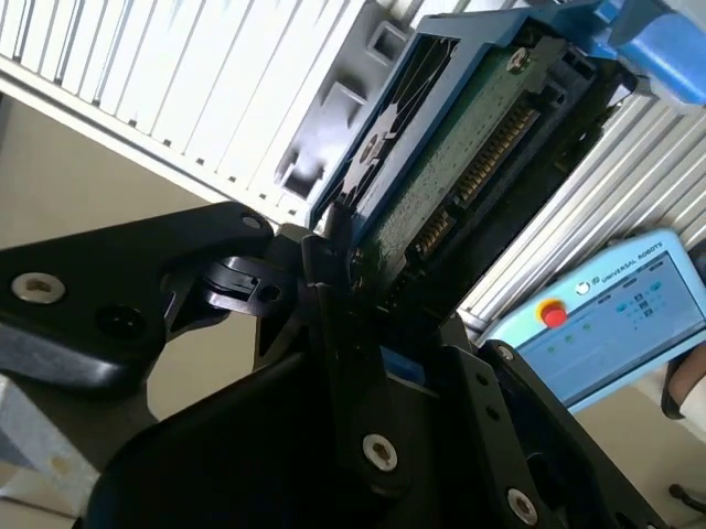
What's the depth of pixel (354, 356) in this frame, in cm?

8.6 centimetres

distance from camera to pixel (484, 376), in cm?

9.9 centimetres

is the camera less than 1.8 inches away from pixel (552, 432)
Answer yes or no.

no

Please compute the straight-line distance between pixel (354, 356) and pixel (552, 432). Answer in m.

0.052 metres

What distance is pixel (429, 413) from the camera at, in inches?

3.7 inches

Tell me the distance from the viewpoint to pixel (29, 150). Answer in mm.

1300 millimetres

